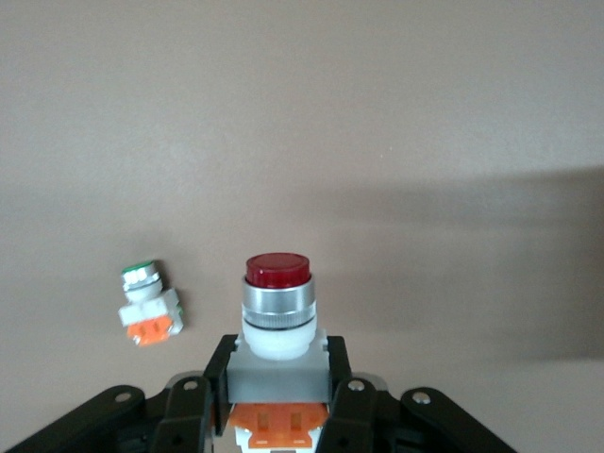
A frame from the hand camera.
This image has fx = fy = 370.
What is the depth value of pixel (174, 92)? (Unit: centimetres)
It's about 29.1 cm away.
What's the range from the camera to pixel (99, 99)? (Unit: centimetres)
29.0 cm from the camera.
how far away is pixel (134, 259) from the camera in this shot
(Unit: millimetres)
About 310 mm.
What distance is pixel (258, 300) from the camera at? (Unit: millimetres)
Pixel (258, 300) sits about 127 mm away.
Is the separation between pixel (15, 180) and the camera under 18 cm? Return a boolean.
False
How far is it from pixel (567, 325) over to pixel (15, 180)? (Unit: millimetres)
It comes to 493 mm.
